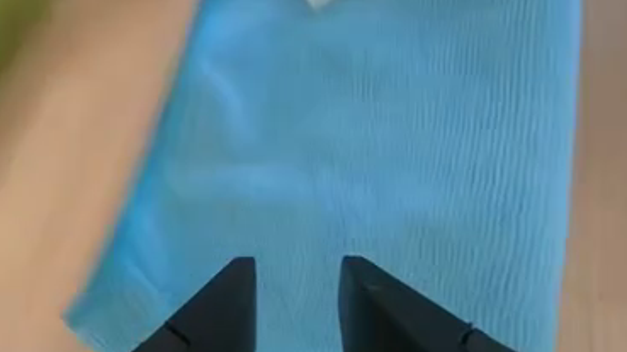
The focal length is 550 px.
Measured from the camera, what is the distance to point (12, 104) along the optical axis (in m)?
0.27

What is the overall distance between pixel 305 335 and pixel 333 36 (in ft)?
0.42

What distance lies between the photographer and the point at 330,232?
7.60 inches

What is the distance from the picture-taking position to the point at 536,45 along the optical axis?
218mm

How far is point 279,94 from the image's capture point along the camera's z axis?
0.23m

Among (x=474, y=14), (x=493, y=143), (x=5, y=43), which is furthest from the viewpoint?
(x=5, y=43)

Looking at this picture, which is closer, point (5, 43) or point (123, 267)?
point (123, 267)

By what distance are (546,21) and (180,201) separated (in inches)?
6.14

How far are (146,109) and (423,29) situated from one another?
124mm

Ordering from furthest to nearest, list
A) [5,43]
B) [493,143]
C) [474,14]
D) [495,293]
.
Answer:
[5,43], [474,14], [493,143], [495,293]

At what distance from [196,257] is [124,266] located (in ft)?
0.10

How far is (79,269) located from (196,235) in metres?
0.05

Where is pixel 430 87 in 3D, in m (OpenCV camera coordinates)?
(0.044, -0.033, 0.217)

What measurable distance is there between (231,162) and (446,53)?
0.308 ft

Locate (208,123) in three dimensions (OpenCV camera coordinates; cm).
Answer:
(-4.5, -2.2, 23.2)

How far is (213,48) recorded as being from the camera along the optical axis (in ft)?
0.83

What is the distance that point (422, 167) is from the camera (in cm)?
19.9

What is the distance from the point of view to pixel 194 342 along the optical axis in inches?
2.68

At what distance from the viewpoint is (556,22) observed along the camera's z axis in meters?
0.22

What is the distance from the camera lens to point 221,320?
7.5cm

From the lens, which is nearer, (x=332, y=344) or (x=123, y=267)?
(x=332, y=344)

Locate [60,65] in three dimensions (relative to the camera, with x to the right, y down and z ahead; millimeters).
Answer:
(-132, -58, 273)

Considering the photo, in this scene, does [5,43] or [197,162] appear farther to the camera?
[5,43]
